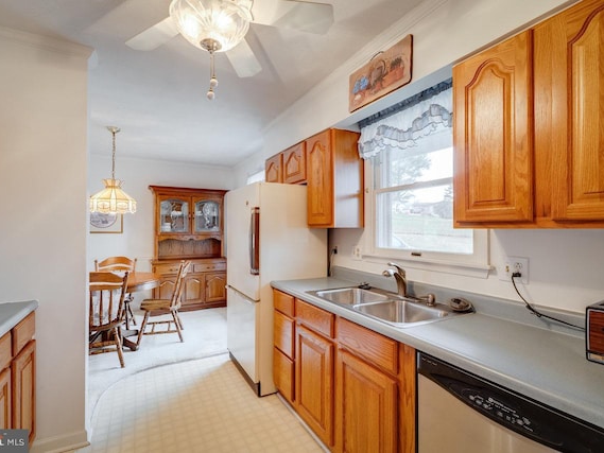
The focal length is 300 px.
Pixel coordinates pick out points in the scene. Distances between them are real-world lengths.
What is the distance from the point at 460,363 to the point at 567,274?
26.5 inches

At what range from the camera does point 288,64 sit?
79.4 inches

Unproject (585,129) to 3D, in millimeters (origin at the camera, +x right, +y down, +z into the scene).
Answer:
(914, -312, 991)

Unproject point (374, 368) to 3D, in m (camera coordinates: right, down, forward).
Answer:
(0.33, 0.65, 1.39)

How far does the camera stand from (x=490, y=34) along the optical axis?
1.28 meters

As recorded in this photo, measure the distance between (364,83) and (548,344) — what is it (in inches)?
63.8

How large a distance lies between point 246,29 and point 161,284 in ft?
13.6

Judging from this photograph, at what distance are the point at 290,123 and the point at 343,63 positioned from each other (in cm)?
90

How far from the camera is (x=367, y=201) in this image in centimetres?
238

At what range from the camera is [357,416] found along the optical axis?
1.49 meters

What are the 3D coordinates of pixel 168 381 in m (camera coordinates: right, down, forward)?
(-1.16, 1.33, 2.55)

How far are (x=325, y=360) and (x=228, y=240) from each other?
159 centimetres

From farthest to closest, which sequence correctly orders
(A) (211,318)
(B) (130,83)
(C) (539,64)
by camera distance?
(A) (211,318)
(B) (130,83)
(C) (539,64)

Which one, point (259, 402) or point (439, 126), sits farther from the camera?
point (259, 402)

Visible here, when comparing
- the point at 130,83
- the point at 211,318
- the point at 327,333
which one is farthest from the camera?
the point at 211,318

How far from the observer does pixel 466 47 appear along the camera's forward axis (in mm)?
1358

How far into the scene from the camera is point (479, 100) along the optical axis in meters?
1.29

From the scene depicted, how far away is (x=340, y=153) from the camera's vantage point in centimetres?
228

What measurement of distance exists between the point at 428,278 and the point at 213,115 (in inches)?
94.5

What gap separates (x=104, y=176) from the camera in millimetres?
4536

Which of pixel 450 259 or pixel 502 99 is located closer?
pixel 502 99

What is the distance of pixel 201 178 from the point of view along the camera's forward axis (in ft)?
17.3

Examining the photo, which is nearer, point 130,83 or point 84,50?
point 84,50
